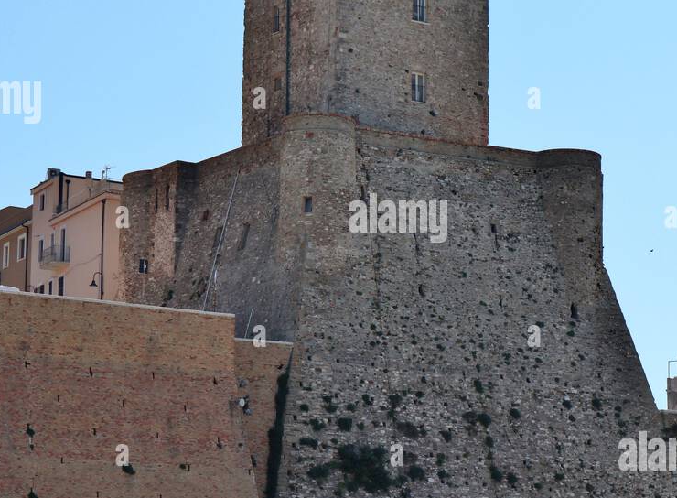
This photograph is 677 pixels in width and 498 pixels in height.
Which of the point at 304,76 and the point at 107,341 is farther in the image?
the point at 304,76

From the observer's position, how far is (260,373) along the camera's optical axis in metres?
55.7

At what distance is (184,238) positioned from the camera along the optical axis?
6505cm

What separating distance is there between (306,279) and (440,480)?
6.94 meters

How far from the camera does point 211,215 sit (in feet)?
210

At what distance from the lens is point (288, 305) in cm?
5809

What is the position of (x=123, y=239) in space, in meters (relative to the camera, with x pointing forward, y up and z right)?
(67.43, 0.32, -7.21)

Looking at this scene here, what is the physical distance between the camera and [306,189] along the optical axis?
59.1m

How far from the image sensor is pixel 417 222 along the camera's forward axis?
61.3m

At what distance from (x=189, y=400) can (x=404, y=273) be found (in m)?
10.5

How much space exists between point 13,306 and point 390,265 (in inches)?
556

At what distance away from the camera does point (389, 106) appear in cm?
6357

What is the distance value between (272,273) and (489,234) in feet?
24.6

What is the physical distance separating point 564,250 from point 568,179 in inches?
91.3

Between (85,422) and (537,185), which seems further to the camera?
(537,185)

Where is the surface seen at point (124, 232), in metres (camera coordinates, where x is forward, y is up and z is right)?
(67.43, 0.54, -7.15)

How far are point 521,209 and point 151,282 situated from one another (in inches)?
487

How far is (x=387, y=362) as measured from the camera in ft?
191

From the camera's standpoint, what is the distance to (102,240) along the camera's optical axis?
227 ft

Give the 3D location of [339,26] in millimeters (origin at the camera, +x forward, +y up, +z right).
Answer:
(62975, 6986, 44)
